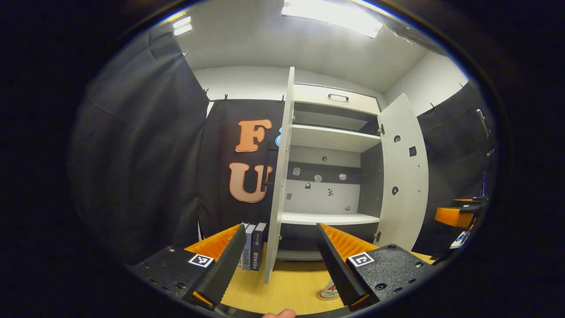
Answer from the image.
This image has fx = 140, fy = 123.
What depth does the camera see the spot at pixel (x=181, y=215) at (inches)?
26.6 in.
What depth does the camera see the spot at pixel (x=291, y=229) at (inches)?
27.4 in.
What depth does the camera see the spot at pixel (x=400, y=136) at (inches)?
17.1 in.
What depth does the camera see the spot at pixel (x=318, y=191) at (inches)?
31.0 in.
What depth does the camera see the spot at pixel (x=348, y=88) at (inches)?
78.1 in.
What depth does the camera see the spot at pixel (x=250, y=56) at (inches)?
66.9 in.
